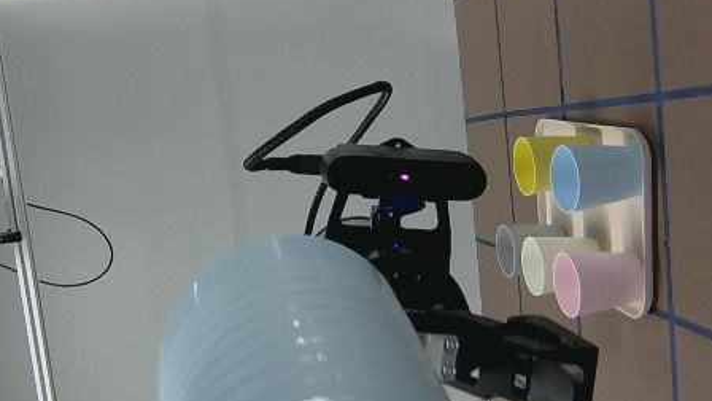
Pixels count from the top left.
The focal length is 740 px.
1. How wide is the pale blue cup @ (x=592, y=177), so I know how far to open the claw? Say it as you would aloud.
seven centimetres
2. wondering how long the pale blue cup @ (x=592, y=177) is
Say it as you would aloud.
ten centimetres
